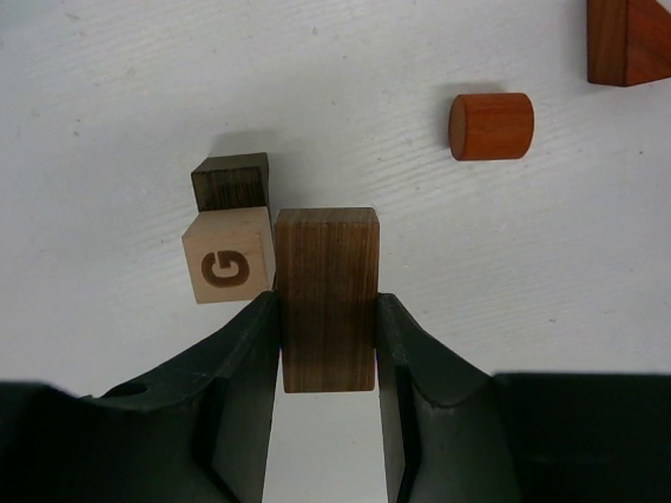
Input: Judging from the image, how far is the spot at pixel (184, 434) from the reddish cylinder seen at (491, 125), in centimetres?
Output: 17.2cm
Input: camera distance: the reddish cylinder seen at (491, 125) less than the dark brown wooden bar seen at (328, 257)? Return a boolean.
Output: false
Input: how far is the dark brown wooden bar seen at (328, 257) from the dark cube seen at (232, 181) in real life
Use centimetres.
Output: 8.1cm
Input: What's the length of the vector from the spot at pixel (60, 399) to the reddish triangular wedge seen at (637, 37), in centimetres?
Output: 22.2cm
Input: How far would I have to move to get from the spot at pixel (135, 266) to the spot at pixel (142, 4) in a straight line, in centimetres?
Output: 12.4cm
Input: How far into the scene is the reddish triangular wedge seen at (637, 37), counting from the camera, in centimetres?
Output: 17.7cm
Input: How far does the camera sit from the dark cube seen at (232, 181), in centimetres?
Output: 19.5cm
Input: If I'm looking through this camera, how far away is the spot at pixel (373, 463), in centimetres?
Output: 30.2cm
